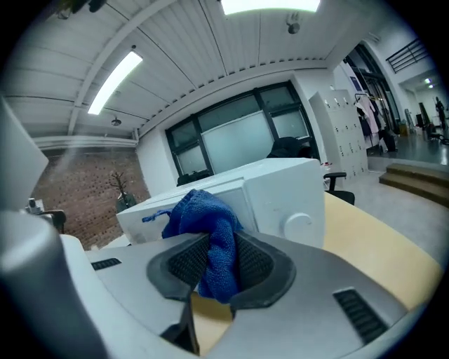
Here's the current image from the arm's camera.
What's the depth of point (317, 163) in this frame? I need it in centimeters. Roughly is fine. 11 cm
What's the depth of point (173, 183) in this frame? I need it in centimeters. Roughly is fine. 269 cm
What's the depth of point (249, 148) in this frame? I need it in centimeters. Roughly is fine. 250 cm
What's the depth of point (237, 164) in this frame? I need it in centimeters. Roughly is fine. 265 cm
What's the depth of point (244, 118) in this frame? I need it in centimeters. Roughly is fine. 239 cm
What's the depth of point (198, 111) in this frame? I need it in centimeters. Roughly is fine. 257 cm
